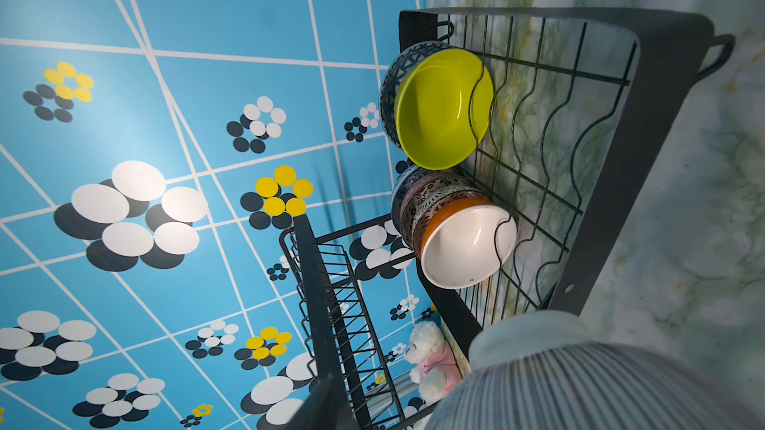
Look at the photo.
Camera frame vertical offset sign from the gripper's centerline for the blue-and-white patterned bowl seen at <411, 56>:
up
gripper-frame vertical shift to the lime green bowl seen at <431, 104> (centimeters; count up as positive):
6.9
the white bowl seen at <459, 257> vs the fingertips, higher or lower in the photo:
higher
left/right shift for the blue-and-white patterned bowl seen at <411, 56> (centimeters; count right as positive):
0.2
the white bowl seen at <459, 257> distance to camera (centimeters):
37.5
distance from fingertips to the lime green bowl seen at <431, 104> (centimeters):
30.2
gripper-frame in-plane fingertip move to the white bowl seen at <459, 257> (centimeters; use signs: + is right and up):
(6.8, -10.5)
